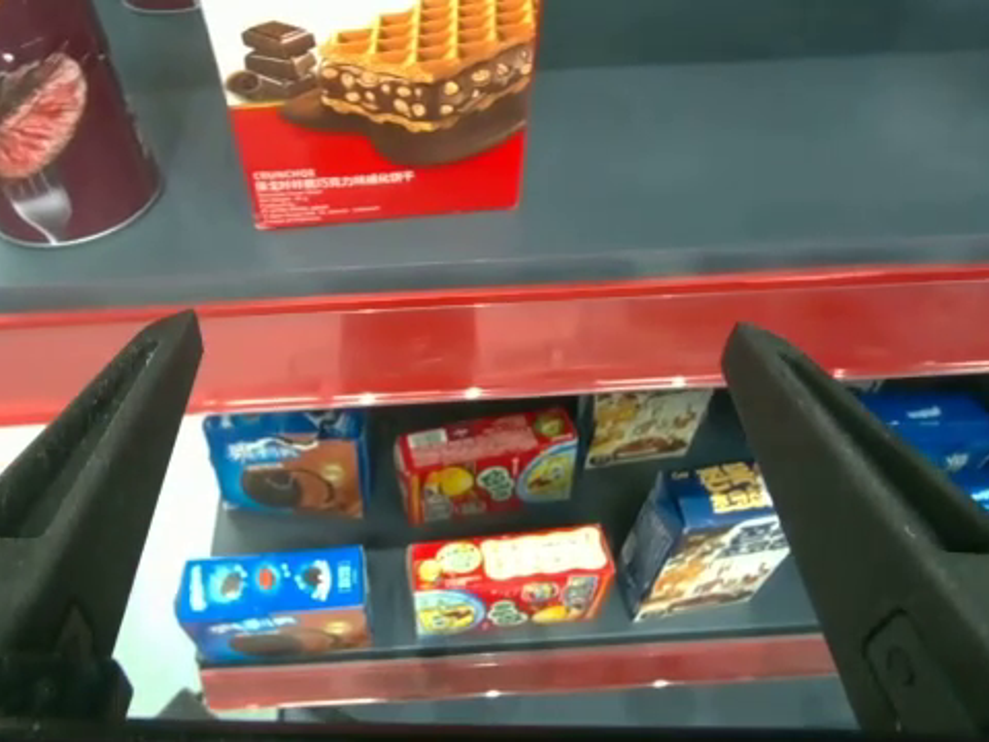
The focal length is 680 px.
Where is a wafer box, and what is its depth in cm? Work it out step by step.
Position in the image: (378, 85)
Opposite edges: (229, 114), (526, 114)
Size in the image = 526 - 229 = 297 px
True size: about 9.5 cm
Depth = focal length * true size / size in the image = 680 * 9.5 / 297 = 21.8 cm
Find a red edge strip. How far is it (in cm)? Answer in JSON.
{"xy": [771, 658], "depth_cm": 53.9}
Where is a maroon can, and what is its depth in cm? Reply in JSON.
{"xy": [7, 58], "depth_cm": 19.6}
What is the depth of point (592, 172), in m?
0.262
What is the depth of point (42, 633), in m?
0.074
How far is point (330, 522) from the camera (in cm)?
61.1
